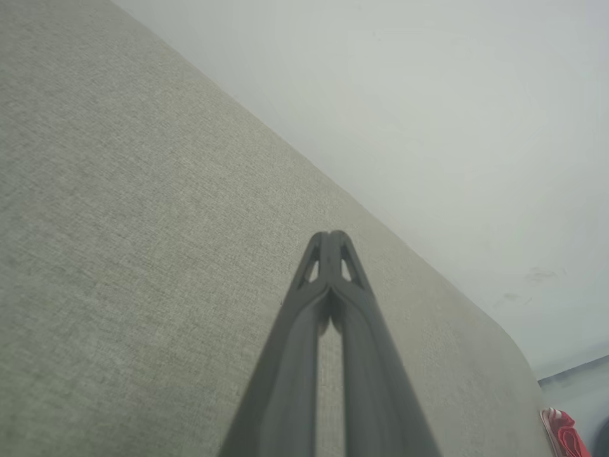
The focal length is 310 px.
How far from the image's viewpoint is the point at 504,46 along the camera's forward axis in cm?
45.9

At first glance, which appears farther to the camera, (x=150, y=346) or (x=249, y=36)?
(x=249, y=36)

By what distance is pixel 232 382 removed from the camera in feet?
0.61

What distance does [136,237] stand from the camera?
7.75 inches

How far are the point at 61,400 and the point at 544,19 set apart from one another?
69.5 cm

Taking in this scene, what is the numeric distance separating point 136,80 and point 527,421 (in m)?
0.63

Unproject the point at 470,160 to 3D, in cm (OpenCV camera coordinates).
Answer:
(32.9, -13.6, 57.8)

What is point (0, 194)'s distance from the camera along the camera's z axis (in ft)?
0.54

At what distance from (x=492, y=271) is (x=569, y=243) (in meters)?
0.19

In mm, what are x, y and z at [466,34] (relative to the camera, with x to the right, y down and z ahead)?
(260, -314, 458)

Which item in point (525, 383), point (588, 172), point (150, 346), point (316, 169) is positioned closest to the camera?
point (150, 346)

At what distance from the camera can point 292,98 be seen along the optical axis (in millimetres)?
553

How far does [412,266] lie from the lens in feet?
1.46

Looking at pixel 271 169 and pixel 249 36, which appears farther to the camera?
pixel 249 36

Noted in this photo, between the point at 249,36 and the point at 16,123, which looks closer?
the point at 16,123

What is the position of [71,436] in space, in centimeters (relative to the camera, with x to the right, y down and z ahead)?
(-9.5, 8.5, 13.4)

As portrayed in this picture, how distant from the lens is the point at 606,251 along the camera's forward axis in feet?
2.19

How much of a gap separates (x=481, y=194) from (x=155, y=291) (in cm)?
64.1

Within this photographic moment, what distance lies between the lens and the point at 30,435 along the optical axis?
127 mm

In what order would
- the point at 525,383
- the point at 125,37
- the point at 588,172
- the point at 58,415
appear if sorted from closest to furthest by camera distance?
the point at 58,415
the point at 125,37
the point at 525,383
the point at 588,172

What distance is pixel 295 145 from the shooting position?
0.60 meters

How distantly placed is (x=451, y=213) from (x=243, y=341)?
1.936ft

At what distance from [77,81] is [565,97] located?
0.69 meters
